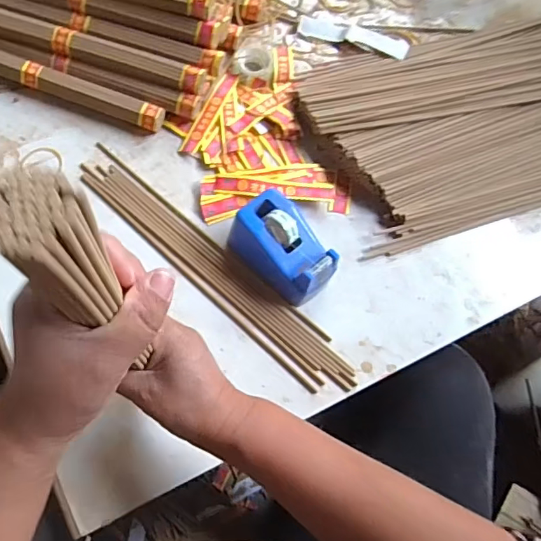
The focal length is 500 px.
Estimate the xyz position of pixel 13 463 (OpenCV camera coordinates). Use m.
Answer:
(-0.126, 0.095, 0.217)

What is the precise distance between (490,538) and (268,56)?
0.503 m

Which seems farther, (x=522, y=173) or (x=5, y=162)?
(x=522, y=173)

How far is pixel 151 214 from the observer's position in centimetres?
49.5

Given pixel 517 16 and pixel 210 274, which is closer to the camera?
pixel 210 274

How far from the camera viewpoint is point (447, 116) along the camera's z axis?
22.57 inches

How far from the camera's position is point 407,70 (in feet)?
1.992

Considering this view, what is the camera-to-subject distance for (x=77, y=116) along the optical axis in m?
0.524

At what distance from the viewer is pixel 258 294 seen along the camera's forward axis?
0.478m

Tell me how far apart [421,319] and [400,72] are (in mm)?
283

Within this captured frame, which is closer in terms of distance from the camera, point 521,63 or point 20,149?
point 20,149

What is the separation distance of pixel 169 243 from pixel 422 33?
0.420 meters

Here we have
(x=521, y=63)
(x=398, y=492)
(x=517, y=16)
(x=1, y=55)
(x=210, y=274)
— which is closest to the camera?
(x=398, y=492)

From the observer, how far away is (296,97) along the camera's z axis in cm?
57.1

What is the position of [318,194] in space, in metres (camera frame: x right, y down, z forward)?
(0.041, -0.076, 0.530)

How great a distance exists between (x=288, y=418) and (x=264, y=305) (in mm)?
150

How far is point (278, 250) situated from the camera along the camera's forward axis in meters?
0.462

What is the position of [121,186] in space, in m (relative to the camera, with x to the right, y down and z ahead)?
(-0.159, -0.087, 0.502)

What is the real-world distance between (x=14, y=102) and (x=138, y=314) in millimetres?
440

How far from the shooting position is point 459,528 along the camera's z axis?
11.38 inches

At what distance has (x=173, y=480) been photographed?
397 mm

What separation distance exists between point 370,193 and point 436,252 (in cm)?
8.8

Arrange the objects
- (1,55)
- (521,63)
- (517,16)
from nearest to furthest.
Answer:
(1,55) < (521,63) < (517,16)
